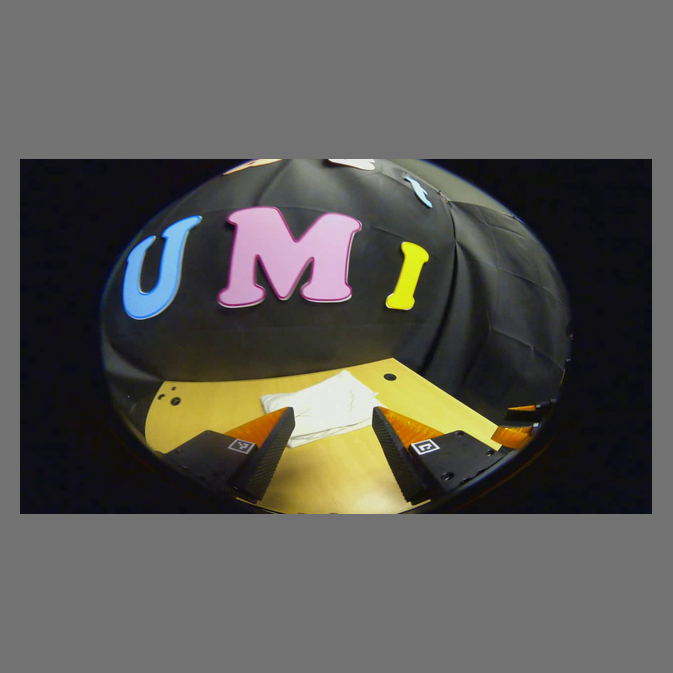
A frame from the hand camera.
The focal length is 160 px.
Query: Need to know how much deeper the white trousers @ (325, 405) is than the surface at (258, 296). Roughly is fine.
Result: Seen from the camera, the white trousers @ (325, 405) lies further off than the surface at (258, 296) by about 10 centimeters.
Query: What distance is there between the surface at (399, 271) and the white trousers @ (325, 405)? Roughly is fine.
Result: Straight-line distance, the surface at (399, 271) to the white trousers @ (325, 405): 52 centimeters.
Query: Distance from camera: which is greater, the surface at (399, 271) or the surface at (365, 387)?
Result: Of the pair the surface at (399, 271) and the surface at (365, 387), the one farther out is the surface at (365, 387).
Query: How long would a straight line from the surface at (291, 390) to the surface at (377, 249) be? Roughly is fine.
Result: The surface at (291, 390) and the surface at (377, 249) are 55 centimeters apart.
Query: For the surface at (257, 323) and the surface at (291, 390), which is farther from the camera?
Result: Of the surface at (257, 323) and the surface at (291, 390), the one with the larger depth is the surface at (291, 390).
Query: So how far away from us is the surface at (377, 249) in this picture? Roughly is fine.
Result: Relative to the camera, the surface at (377, 249) sits at a depth of 36 centimeters.
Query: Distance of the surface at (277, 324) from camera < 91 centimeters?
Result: Yes.
